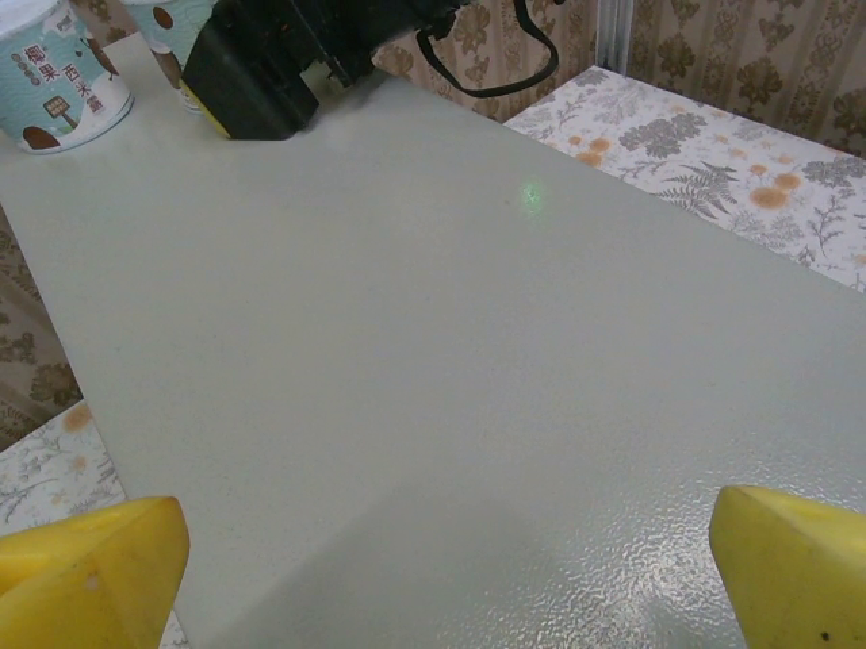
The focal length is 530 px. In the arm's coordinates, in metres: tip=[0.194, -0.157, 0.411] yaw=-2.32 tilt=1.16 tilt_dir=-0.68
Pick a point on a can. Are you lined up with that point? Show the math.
Can: pixel (64, 93)
Where the gripper would land, going straight down: (479, 587)
Error right in the image ≈ -0.214 m
Error up in the image ≈ 0.255 m
Image right, in the arm's axes = (cos(yaw), sin(yaw)) = (cos(-2.32), sin(-2.32)) = (-0.681, -0.732)
Image up, in the arm's axes = (-sin(yaw), cos(yaw)) = (0.732, -0.681)
Move = error right · image right + error up · image up = -0.214 · (-0.681, -0.732) + 0.255 · (0.732, -0.681) = (0.332, -0.017) m
New position = tip + move = (0.194, -0.157) + (0.332, -0.017) = (0.526, -0.174) m
Distance to move = √(0.332² + (-0.017)²) = 0.332 m
Lined up (within 0.02 m)? 0.332 ≥ 0.02, so no
